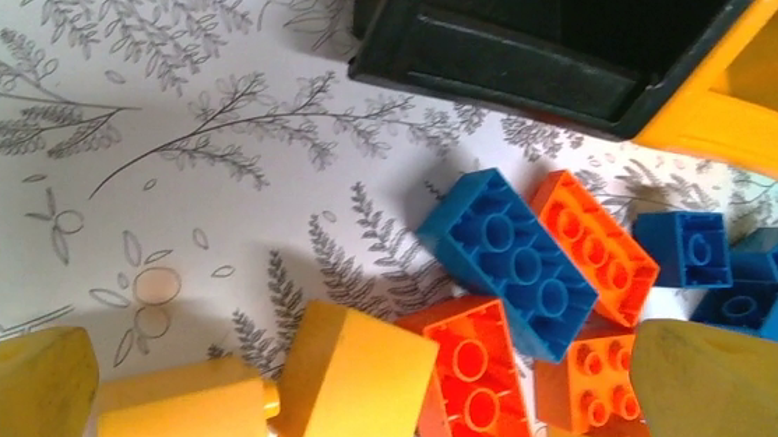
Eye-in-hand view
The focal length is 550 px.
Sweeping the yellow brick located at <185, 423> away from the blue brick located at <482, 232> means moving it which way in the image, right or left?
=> left
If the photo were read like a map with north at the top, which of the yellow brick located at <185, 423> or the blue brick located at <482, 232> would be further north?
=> the blue brick
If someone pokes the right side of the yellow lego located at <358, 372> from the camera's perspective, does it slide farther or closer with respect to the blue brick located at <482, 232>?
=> farther
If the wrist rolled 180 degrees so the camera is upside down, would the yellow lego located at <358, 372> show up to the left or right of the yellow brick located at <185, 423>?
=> left
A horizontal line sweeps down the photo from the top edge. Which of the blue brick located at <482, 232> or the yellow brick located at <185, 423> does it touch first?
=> the blue brick
